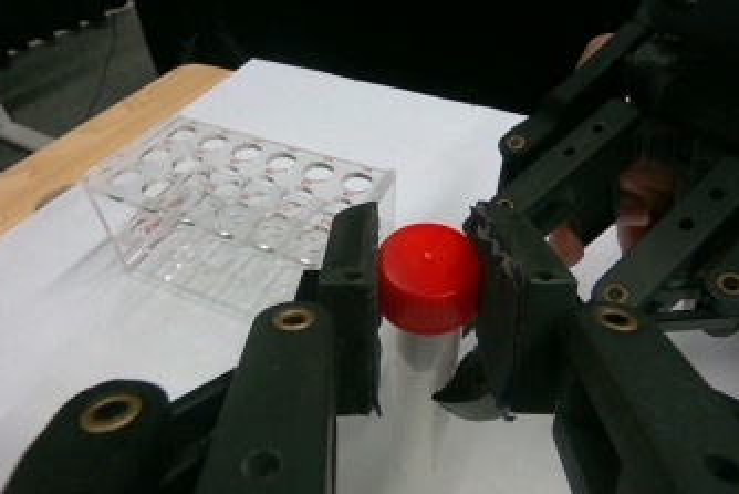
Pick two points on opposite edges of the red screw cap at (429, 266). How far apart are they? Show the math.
Actual size: about 2.4 cm
Edge pixels: (429, 224), (429, 333)
Apparent size = 333 - 224 = 109 px
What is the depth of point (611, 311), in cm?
7.4
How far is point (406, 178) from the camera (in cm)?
38.1
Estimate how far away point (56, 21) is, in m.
2.003
